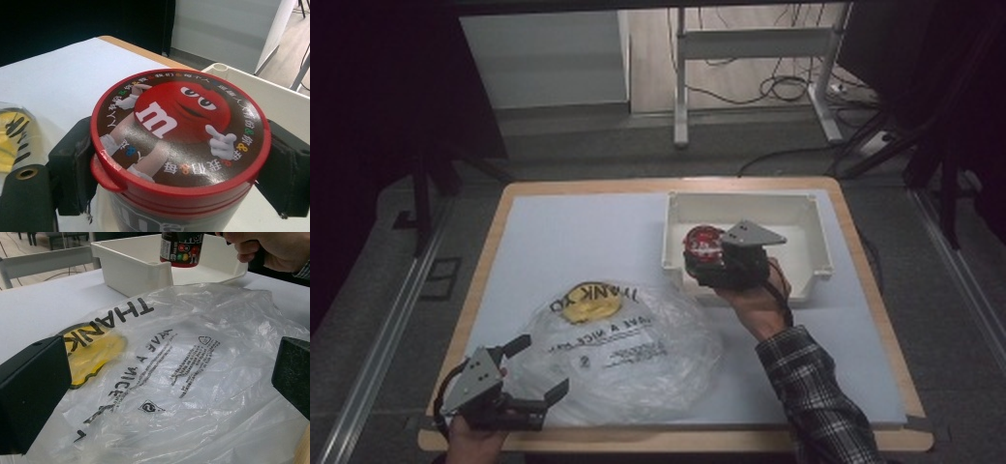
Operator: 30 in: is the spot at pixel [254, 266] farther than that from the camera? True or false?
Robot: false
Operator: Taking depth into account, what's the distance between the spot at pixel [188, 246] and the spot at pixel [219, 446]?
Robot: about 10.5 in
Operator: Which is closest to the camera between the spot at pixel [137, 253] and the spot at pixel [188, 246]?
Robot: the spot at pixel [188, 246]
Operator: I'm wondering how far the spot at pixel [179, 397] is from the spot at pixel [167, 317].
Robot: about 5.1 in
